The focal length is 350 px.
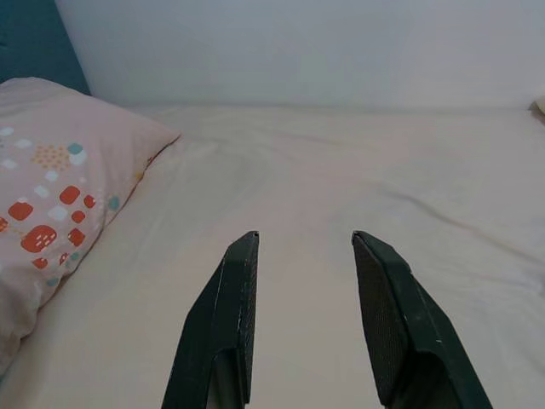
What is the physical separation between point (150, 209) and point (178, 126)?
1.110ft

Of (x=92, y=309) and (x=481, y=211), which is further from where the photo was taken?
(x=481, y=211)

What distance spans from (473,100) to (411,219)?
0.530m

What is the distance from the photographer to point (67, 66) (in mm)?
948

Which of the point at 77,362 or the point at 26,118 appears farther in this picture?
the point at 26,118

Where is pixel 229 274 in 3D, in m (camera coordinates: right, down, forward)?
(-0.010, 0.017, 0.083)

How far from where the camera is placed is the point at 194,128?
0.913 metres

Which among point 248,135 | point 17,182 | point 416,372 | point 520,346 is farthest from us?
point 248,135

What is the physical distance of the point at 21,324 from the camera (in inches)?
17.71

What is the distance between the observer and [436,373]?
65mm

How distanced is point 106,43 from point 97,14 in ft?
0.236

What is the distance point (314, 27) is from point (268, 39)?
0.396 ft

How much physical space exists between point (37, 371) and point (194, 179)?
0.422 m

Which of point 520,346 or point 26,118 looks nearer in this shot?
point 520,346

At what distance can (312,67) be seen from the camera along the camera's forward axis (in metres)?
0.925

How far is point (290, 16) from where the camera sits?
85.4cm

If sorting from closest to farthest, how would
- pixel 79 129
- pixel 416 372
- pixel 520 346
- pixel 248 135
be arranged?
pixel 416 372 < pixel 520 346 < pixel 79 129 < pixel 248 135

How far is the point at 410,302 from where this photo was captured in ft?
0.246

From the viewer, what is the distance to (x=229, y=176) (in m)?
0.738

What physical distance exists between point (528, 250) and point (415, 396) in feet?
1.946

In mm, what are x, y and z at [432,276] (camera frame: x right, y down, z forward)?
(235, 109, 504)

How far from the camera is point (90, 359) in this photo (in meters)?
0.421

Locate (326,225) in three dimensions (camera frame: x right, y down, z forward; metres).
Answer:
(0.094, 0.040, 0.595)
